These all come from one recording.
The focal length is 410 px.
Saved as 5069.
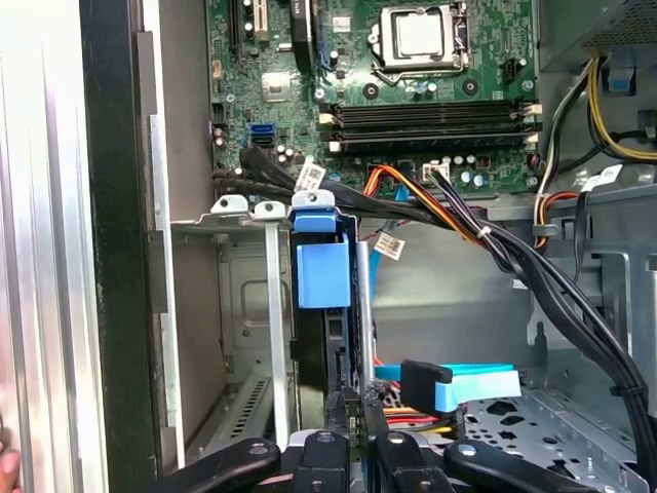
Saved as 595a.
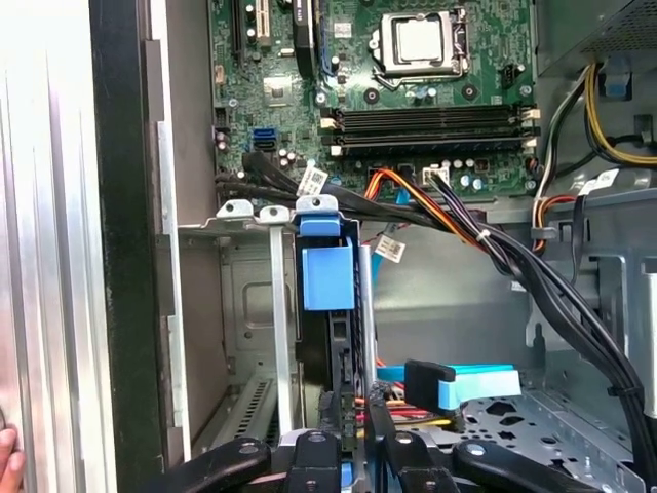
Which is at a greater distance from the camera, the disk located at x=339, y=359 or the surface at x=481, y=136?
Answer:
surface at x=481, y=136
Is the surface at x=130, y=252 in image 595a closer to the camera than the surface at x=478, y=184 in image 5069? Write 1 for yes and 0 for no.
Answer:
1
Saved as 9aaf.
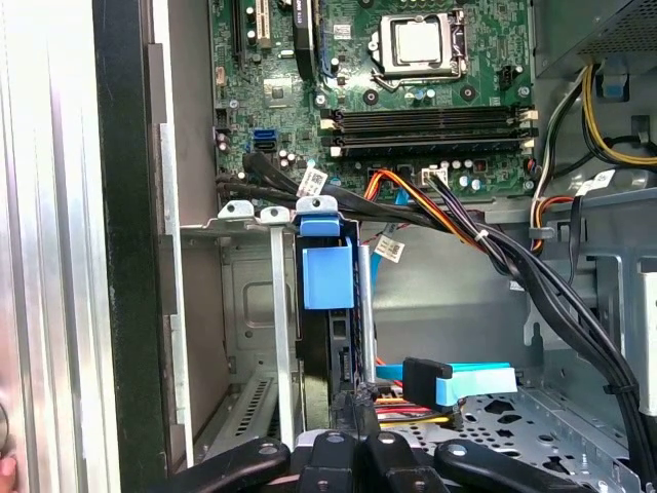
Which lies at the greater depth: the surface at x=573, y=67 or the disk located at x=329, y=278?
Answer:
surface at x=573, y=67
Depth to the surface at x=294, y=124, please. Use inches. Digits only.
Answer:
12.3
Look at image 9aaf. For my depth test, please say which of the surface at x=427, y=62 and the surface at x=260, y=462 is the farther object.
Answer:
surface at x=427, y=62
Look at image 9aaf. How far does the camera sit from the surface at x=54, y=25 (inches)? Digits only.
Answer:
12.9
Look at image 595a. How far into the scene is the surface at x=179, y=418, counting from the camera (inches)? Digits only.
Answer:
6.3
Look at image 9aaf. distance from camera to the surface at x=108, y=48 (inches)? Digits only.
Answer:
6.1
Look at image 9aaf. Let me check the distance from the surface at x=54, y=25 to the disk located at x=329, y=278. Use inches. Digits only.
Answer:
13.1
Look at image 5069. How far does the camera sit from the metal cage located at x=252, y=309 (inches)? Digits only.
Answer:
12.7
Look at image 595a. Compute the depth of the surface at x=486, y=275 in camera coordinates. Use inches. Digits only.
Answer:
13.0
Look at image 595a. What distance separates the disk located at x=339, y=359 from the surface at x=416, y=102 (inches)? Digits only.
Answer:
8.6
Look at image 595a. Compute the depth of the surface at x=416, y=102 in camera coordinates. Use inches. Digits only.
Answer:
12.2
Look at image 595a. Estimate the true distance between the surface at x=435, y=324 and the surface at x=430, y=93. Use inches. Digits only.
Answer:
7.1
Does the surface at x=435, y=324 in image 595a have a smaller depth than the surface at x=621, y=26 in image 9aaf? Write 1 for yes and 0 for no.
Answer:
0
